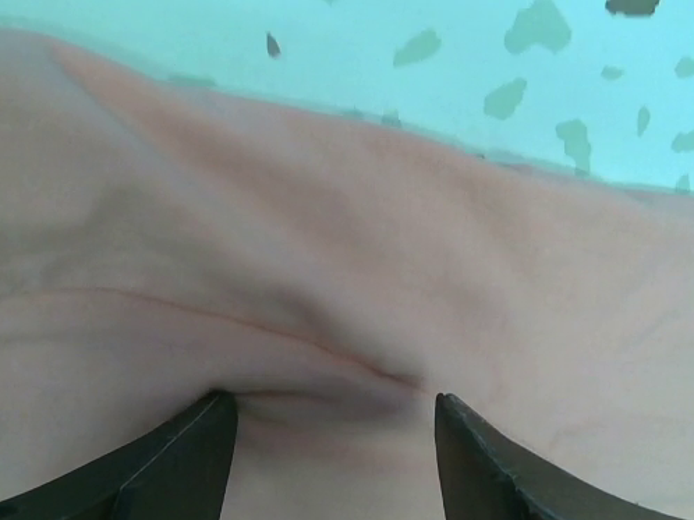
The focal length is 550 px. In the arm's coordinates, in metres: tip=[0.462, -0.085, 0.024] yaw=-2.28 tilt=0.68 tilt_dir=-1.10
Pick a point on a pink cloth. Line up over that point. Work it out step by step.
Pink cloth: at (133, 243)
Going straight down, the gripper lands at: (326, 394)
Gap right in the image ≈ -0.048 m
Gap up in the image ≈ 0.045 m
Image right, in the arm's axes = (cos(yaw), sin(yaw)) = (cos(-2.28), sin(-2.28)) = (-0.651, -0.759)
Image up, in the arm's axes = (-sin(yaw), cos(yaw)) = (0.759, -0.651)
Move = gap right · image right + gap up · image up = -0.048 · (-0.651, -0.759) + 0.045 · (0.759, -0.651) = (0.065, 0.007) m
Target = tip + move = (0.462, -0.085) + (0.065, 0.007) = (0.527, -0.078) m
Length of the move = √(0.065² + 0.007²) = 0.065 m
Lined up to begin with (within 0.02 m)? 0.065 ≥ 0.02, so no
